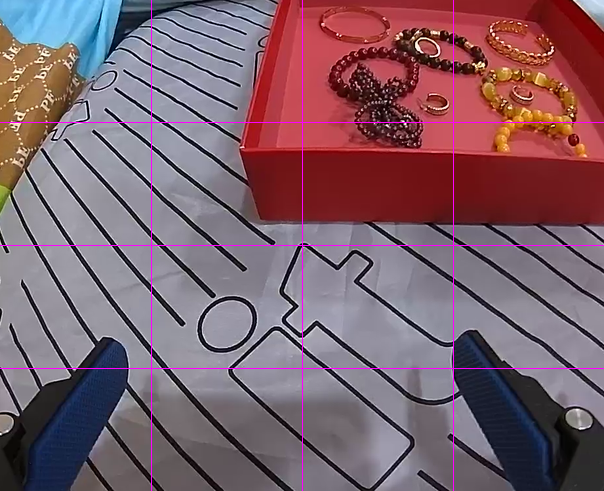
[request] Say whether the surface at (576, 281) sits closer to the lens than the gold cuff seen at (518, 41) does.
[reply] yes
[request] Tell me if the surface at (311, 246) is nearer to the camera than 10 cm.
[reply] no
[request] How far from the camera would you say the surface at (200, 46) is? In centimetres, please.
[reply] about 29.7 cm
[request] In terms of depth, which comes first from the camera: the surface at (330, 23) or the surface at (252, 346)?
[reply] the surface at (252, 346)
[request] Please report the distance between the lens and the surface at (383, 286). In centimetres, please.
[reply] about 17.3 cm
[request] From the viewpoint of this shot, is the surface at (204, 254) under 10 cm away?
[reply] no
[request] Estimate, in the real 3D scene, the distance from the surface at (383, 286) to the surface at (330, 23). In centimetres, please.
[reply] about 23.3 cm
